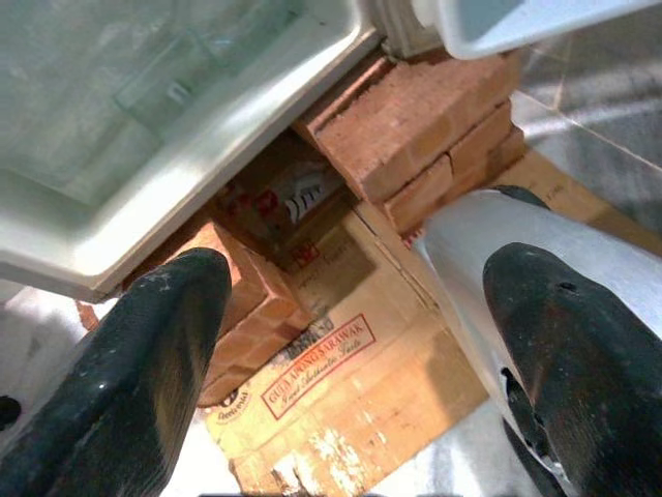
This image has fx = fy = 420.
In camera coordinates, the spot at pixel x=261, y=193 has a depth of 70 centimetres.
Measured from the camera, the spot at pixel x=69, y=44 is 37 centimetres away.
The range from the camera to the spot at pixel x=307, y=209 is 66 centimetres.
